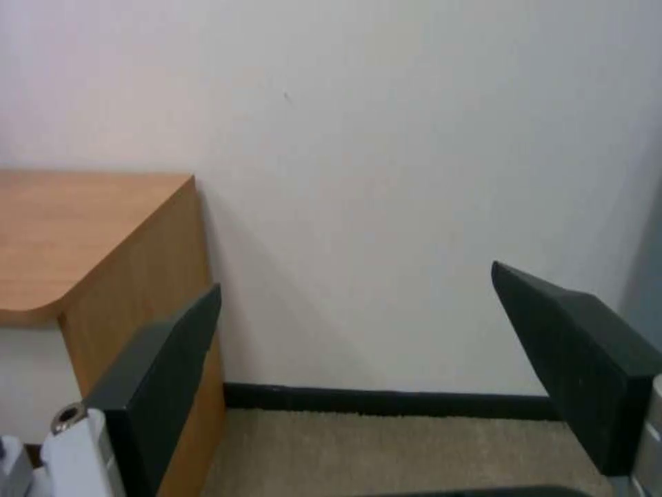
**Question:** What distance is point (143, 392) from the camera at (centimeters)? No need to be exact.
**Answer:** Measured from the camera, point (143, 392) is 8 cm away.

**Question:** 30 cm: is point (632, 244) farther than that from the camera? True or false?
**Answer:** true

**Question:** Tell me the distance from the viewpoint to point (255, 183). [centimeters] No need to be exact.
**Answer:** The camera sees point (255, 183) at a depth of 64 cm.

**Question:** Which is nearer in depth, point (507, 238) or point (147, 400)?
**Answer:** When point (507, 238) and point (147, 400) are compared by distance to the camera, the closer is point (147, 400).

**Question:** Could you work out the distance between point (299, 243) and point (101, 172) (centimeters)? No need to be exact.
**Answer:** Measured point to point, point (299, 243) and point (101, 172) are 39 cm apart.

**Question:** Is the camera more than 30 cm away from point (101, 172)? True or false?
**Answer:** true

